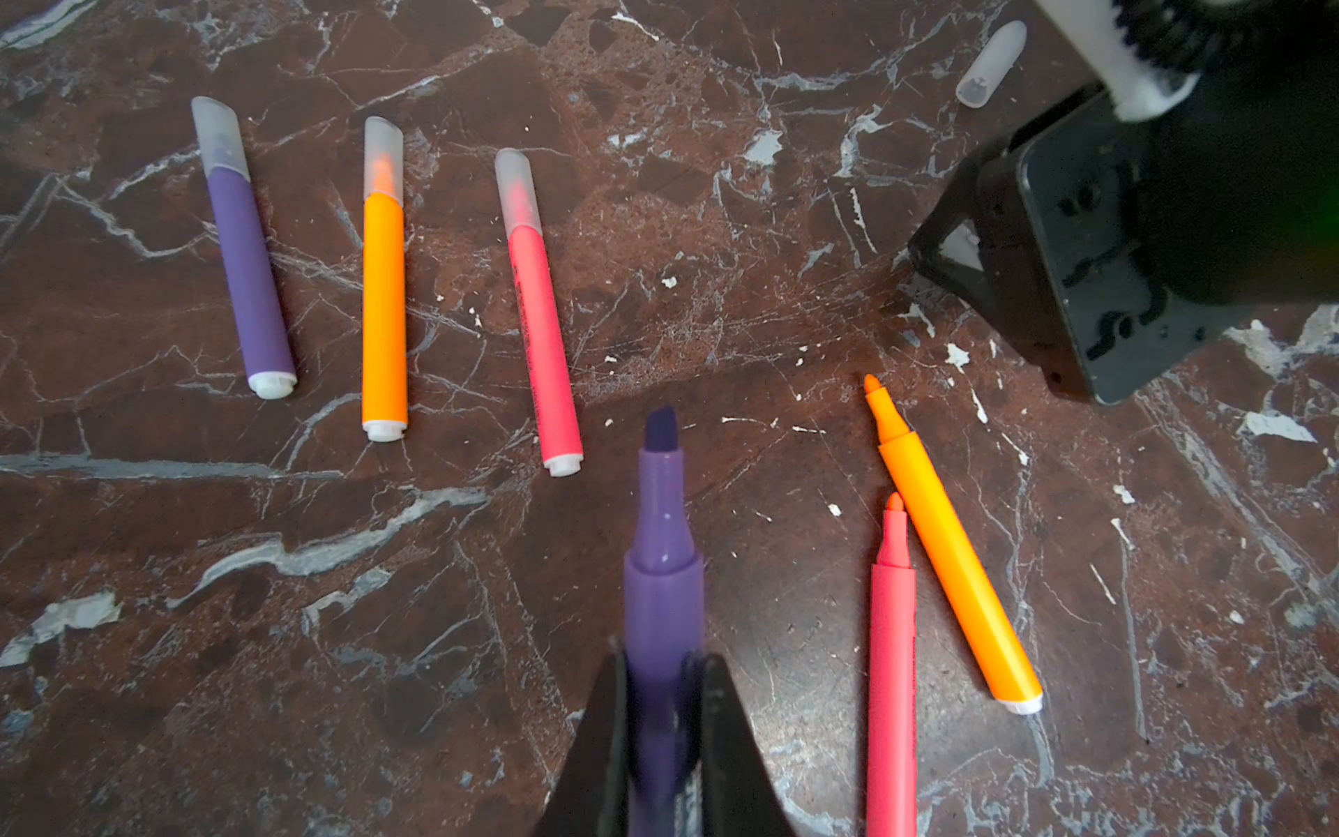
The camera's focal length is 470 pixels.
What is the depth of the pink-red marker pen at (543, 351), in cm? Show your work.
Physical span ≈ 13.7 cm
Opposite edges: (506, 147), (566, 475)
Apparent span = sqrt((566 - 506)^2 + (475 - 147)^2) = 333 px
Depth = focal length * physical span / apparent span = 470 * 13.7 / 333 = 19.3 cm
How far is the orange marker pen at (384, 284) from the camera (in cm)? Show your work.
Physical span ≈ 13.8 cm
Opposite edges: (384, 120), (384, 441)
Apparent span = 441 - 120 = 321 px
Depth = focal length * physical span / apparent span = 470 * 13.8 / 321 = 20.2 cm
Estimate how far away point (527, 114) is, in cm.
22.5
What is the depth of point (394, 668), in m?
0.18
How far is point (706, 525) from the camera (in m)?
0.19
